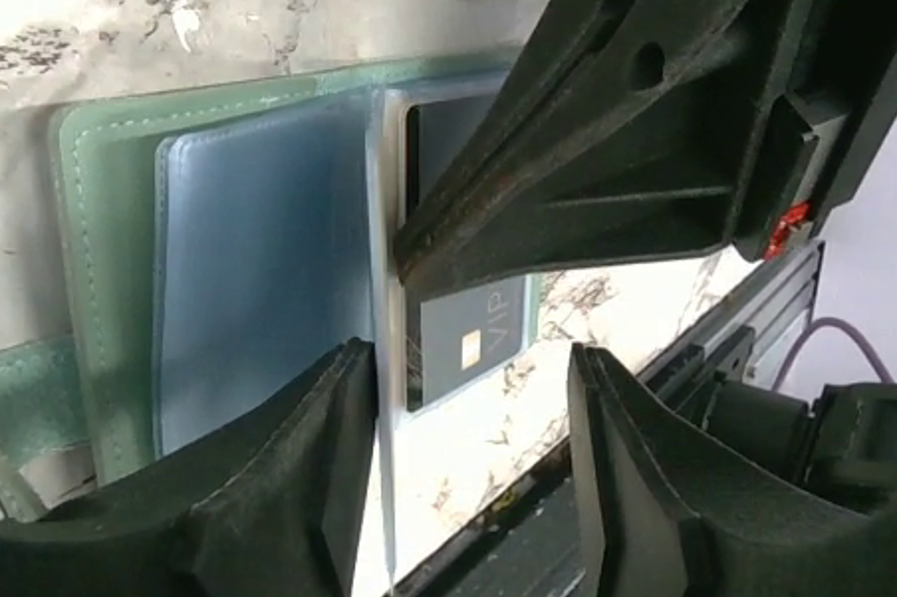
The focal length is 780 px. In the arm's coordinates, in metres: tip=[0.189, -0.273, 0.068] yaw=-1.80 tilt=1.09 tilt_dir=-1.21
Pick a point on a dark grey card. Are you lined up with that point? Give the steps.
Dark grey card: pixel (471, 346)
Where the gripper would land if lowered straight down: (299, 312)
Gap right in the picture ≈ 0.064 m
Gap up in the picture ≈ -0.034 m
Picture right, in the arm's axes = (cos(yaw), sin(yaw)) = (cos(-1.80), sin(-1.80)) = (-0.227, -0.974)
Picture up, in the arm's axes = (-sin(yaw), cos(yaw)) = (0.974, -0.227)
Move = gap right × picture right + gap up × picture up = 0.064 × (-0.227, -0.974) + (-0.034) × (0.974, -0.227) = (-0.048, -0.055) m
New position = tip + move = (0.189, -0.273) + (-0.048, -0.055) = (0.141, -0.328) m
Distance to move = √((-0.048)² + (-0.055)²) = 0.073 m
Lined up (within 0.02 m)? 0.073 ≥ 0.02, so no
